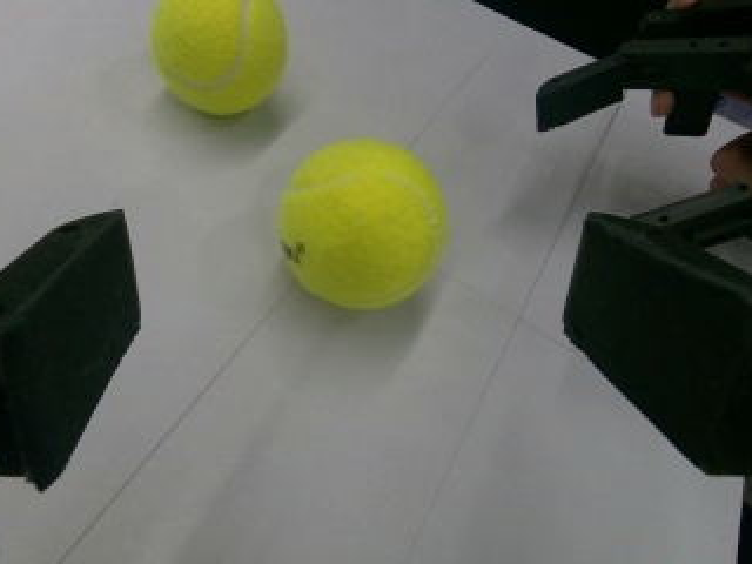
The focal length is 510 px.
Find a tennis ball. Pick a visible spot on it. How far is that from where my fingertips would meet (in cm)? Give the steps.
Where the fingertips would meet: pixel (341, 260), depth ~ 10.8 cm
Tennis ball: pixel (363, 210), depth ~ 17.4 cm
Ahead = object depth - fingertip depth = 17.4 - 10.8 = 6.6 cm
Right of the fingertips ~ 1.0 cm
Down from the fingertips ~ -2.0 cm
Distance = sqrt(ahead**2 + right**2 + down**2) = sqrt(6.6**2 + 1.0**2 + (-2.0)**2) = 7.0 cm
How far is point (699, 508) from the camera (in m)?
0.202
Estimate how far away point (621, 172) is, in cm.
30.9
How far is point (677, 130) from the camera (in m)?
0.244
